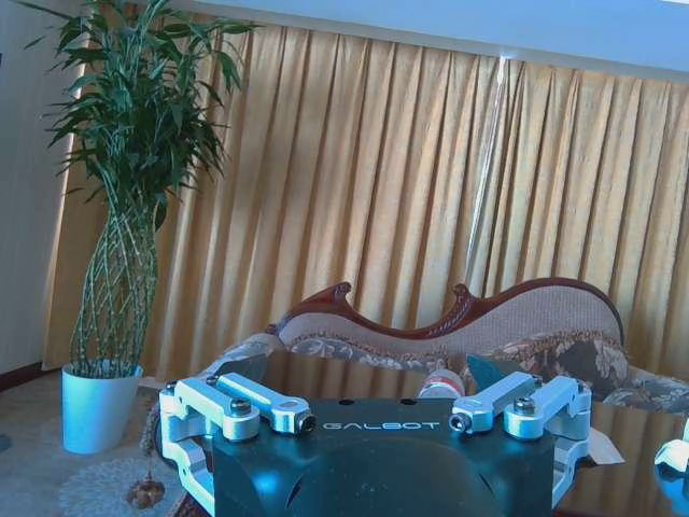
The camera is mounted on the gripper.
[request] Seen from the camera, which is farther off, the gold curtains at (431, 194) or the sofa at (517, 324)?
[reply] the gold curtains
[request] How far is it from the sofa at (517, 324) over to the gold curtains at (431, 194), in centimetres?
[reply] 97.6 centimetres
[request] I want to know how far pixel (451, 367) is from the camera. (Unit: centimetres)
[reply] 185.7 centimetres
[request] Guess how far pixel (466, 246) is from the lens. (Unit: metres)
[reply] 2.579 metres
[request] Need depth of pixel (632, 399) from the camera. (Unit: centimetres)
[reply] 151.2 centimetres
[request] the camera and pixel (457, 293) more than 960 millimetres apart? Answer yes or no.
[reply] yes
